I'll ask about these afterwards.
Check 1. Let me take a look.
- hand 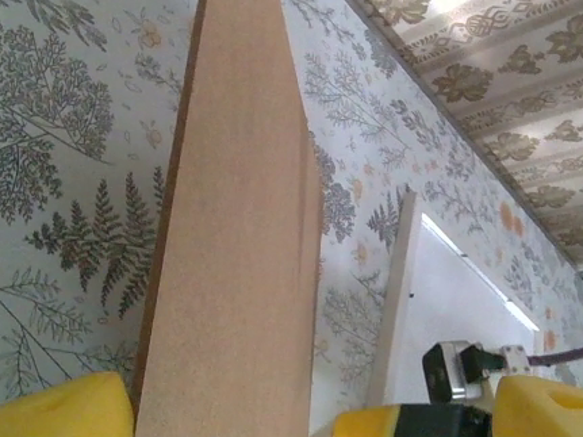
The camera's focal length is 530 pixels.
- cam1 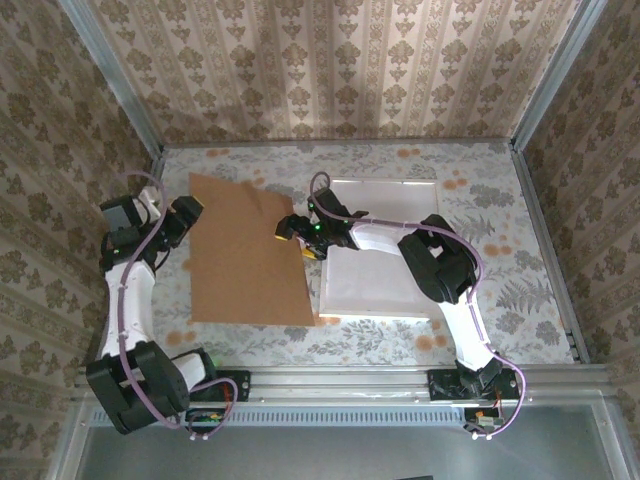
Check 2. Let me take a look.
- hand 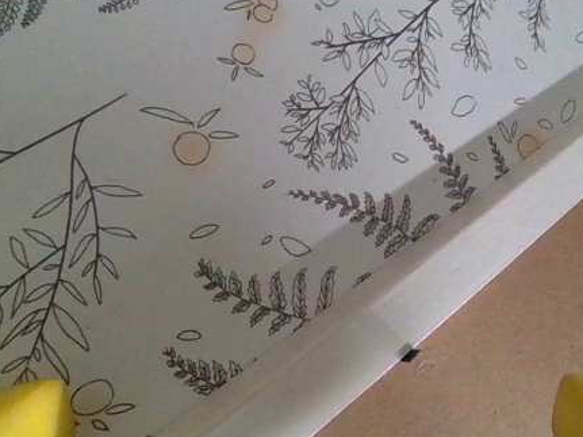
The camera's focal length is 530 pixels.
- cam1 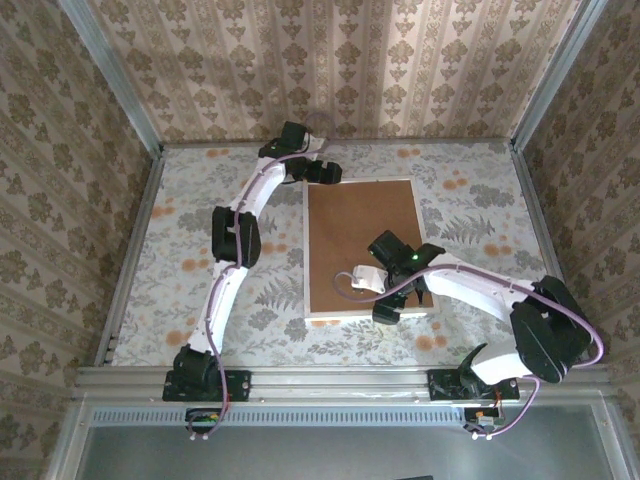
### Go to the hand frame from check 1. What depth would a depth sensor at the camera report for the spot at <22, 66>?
Approximately 0.272 m.

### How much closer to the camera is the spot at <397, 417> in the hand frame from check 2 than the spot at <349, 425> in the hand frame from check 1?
0.158 m.

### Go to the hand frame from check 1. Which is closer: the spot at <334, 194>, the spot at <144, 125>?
The spot at <144, 125>.

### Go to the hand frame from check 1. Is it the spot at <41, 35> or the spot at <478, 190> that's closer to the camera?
The spot at <41, 35>.

